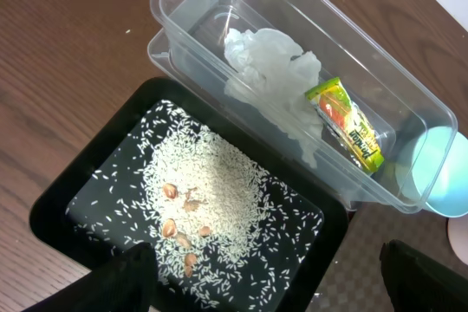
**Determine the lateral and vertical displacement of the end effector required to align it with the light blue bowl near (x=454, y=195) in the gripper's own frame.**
Aligning the claw with the light blue bowl near (x=454, y=195) in the gripper's own frame takes 10 inches to the right and 6 inches down.

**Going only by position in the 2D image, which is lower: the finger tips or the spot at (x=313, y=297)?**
In the 2D image, the spot at (x=313, y=297) appears lower than the finger tips.

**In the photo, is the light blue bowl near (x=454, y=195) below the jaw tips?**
No.

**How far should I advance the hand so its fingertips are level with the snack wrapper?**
11 inches more.

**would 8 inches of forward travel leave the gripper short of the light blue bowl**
Yes.

